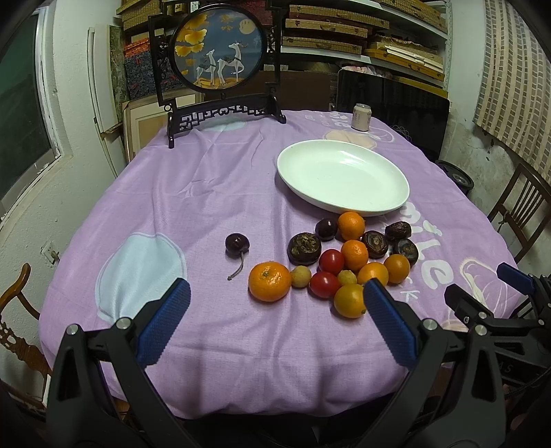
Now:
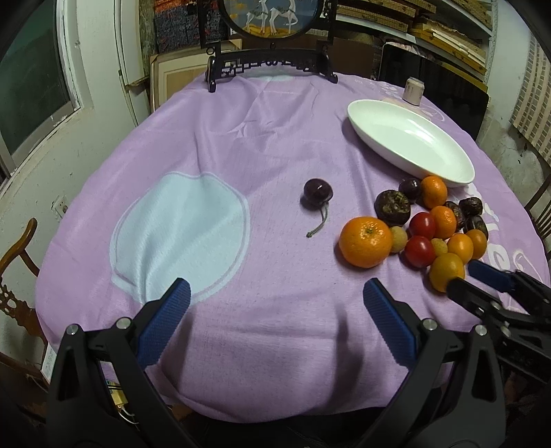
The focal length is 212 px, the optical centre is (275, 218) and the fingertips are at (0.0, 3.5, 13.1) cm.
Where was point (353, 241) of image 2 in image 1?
[253, 283]
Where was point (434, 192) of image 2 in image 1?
[348, 227]
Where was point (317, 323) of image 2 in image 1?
[226, 342]
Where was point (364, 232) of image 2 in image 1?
[261, 275]
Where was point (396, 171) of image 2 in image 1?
[320, 211]
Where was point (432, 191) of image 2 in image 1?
[346, 227]
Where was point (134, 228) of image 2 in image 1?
[110, 278]
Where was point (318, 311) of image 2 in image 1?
[228, 333]
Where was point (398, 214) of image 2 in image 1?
[306, 254]
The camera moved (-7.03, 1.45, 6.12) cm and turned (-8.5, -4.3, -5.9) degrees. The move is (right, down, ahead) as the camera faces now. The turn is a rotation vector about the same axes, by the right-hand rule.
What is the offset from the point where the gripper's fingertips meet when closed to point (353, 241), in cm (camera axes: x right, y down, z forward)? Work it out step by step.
In image 1: (253, 283)
Lens distortion: small
With the camera's turn undone = (253, 283) rotated by (8.5, 4.3, 5.9) degrees = (265, 248)
Parallax in x = 265 - 353 = -88 px
Pixels from centre = 265 - 275 = -10 px
Depth = (focal length · move right - pixels from centre · move ahead) / parallax = (212 · (-7.03) - (-10) · 6.12) / (-88) = (-1490.36 - (-61.2)) / (-88) = -1429.16 / (-88) = 16.2 cm
Right of the camera ≈ 6.3 cm
Down from the camera ≈ 1.8 cm
Offset = (right, down, depth) - fingertips = (6.3, 1.8, 16.2) - (0.0, 3.5, 13.1) = (6.3, -1.7, 3.1) cm
Would closing now pinch that exact spot? no
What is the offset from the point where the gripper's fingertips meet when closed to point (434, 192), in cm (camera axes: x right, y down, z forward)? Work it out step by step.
In image 1: (348, 227)
Lens distortion: too large to triangulate
Estimated depth ≈ 19.4 cm
Right of the camera ≈ 18.4 cm
Down from the camera ≈ -3.1 cm
Offset = (right, down, depth) - fingertips = (18.4, -3.1, 19.4) - (0.0, 3.5, 13.1) = (18.4, -6.6, 6.3) cm
Would closing now pinch that exact spot? no
